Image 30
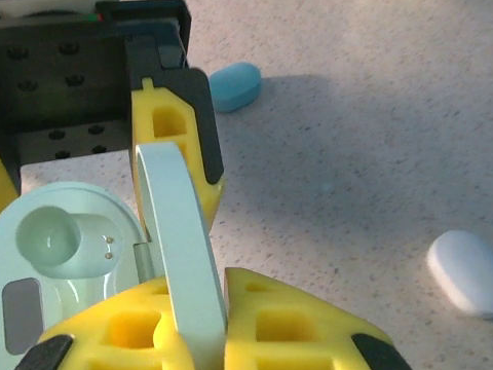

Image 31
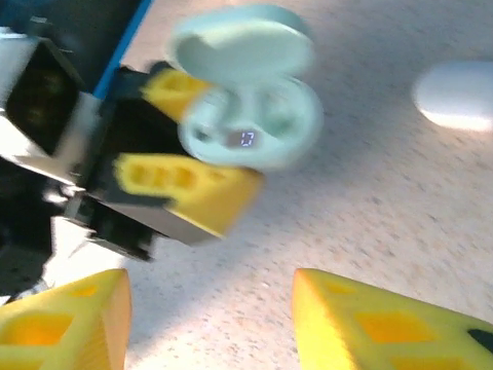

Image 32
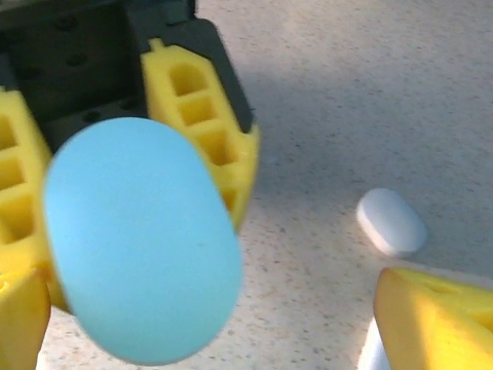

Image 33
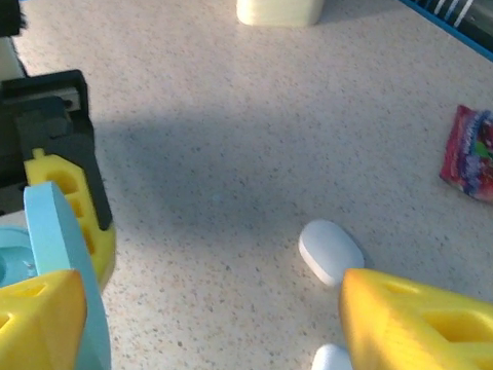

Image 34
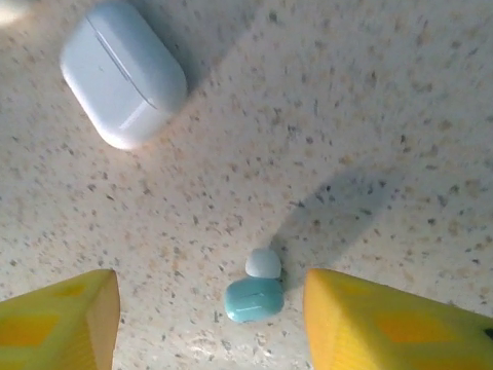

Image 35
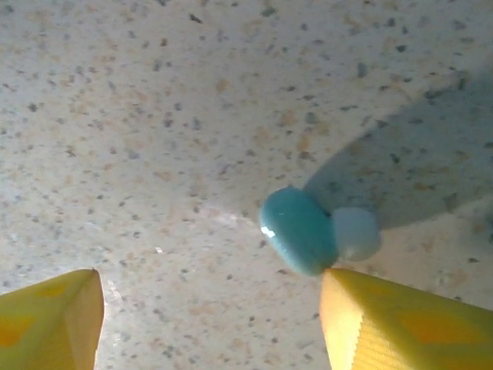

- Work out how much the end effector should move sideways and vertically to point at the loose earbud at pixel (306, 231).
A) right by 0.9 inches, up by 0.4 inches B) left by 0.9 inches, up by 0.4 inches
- A
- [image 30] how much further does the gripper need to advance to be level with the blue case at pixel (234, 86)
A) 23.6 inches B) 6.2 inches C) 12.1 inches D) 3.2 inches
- C
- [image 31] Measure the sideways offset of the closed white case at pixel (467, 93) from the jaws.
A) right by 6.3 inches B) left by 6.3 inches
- A
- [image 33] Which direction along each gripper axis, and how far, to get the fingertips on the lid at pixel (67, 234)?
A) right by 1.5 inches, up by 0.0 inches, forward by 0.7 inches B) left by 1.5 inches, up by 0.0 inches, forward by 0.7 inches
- B
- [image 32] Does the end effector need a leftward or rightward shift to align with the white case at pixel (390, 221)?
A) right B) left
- A
